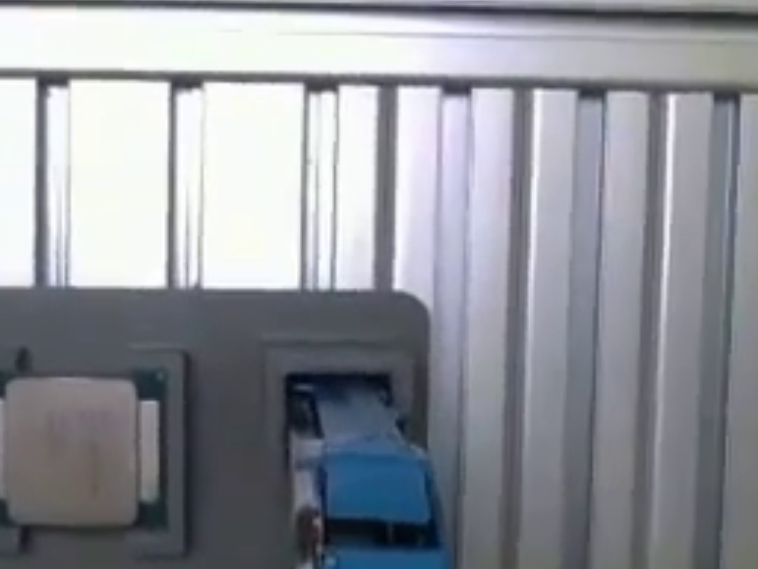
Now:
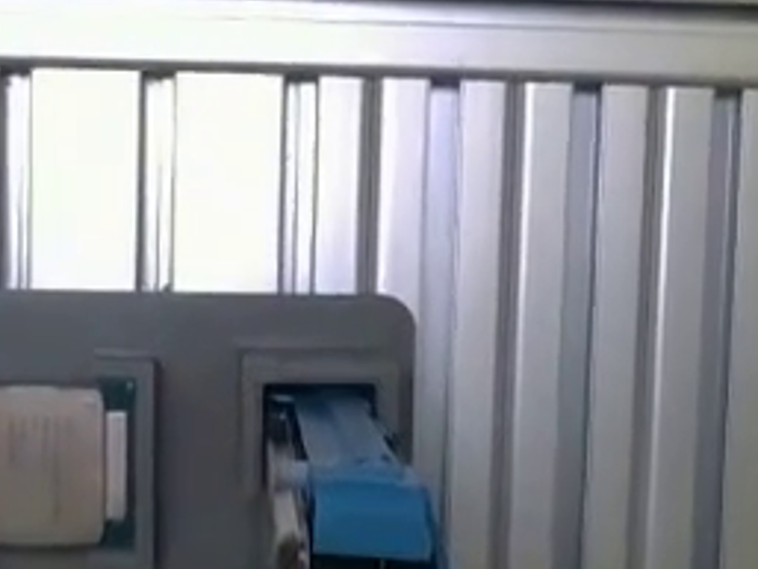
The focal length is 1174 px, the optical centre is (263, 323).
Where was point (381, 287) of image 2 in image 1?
[397, 282]
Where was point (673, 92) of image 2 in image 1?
[674, 98]
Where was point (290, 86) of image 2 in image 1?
[311, 94]
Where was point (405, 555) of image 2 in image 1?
[409, 519]
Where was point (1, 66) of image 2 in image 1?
[40, 78]
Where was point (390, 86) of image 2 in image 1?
[405, 94]
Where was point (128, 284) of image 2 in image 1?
[160, 280]
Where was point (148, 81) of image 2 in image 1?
[178, 90]
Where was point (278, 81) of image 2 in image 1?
[300, 89]
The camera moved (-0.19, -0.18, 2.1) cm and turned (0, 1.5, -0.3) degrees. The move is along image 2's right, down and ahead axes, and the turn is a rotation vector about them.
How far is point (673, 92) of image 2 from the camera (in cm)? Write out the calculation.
Same point in image 1: (674, 98)
Lens distortion: small
With the camera's turn undone = (674, 98) rotated by (0, -1.5, 0.3) degrees = (641, 102)
Parallax in x = 641 - 673 = -32 px
Pixels from centre = 641 - 263 = 378 px
Depth = (focal length * move right - pixels from centre * move ahead) / parallax = (1174 * (-0.19) - 378 * 2.1) / (-32) = (-223.06 - 793.8) / (-32) = -1016.86 / (-32) = 31.8 cm
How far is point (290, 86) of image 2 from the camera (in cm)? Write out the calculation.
Same point in image 1: (311, 94)
Lens distortion: small
With the camera's turn undone = (311, 94) rotated by (0, -1.5, 0.3) degrees = (281, 94)
Parallax in x = 281 - 290 = -9 px, too small to triangulate
Depth ~ 32.4 cm
